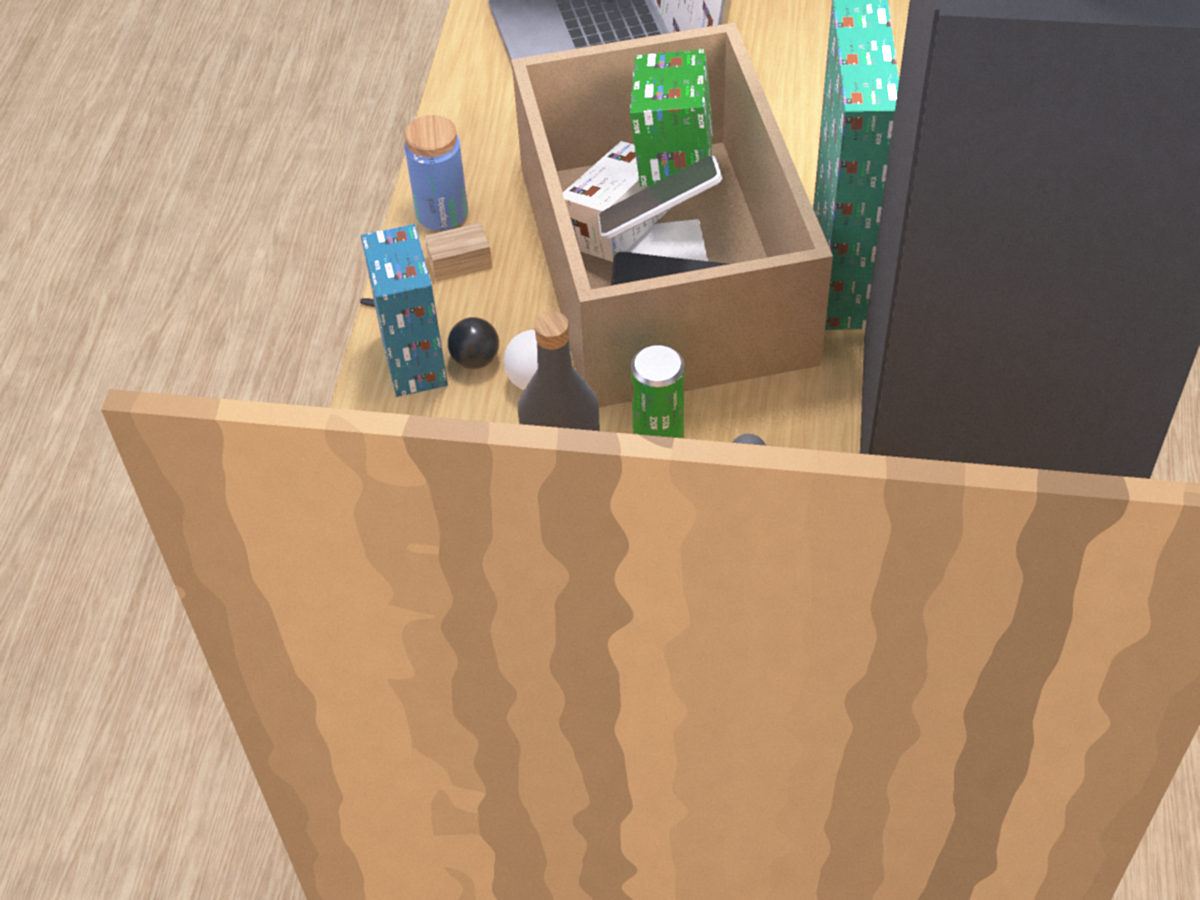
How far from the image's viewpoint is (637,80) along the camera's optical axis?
186.5 cm

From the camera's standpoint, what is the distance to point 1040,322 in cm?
143.8

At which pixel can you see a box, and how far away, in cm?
(670, 113), 181.2 cm

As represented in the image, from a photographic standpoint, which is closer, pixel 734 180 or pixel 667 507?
pixel 667 507

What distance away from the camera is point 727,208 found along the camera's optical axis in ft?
6.572

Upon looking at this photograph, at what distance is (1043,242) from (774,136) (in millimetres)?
524

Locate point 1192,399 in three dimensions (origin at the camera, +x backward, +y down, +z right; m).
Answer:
(-2.756, -0.081, 0.956)

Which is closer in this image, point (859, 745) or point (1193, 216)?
point (1193, 216)

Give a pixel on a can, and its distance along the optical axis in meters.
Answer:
(658,392), 1.684 meters

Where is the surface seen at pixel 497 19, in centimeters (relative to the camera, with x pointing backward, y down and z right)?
(-221.6, -55.8, -13.3)

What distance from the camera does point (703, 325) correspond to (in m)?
1.762

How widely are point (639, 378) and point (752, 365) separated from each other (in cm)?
19.5

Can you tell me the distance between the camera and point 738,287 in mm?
1727

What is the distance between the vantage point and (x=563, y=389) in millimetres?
1547

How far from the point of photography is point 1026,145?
4.226ft

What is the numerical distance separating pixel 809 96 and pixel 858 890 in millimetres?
965

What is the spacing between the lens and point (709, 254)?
1959mm

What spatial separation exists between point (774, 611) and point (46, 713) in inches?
58.40

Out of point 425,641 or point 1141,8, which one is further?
point 425,641
